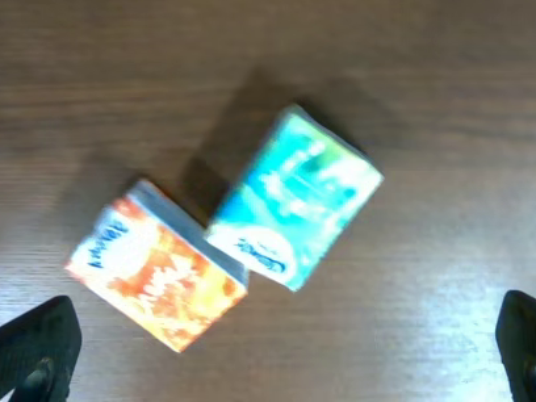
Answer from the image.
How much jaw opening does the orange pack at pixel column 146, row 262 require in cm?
Approximately 7.4 cm
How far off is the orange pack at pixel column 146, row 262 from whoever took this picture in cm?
Approximately 20.0 cm
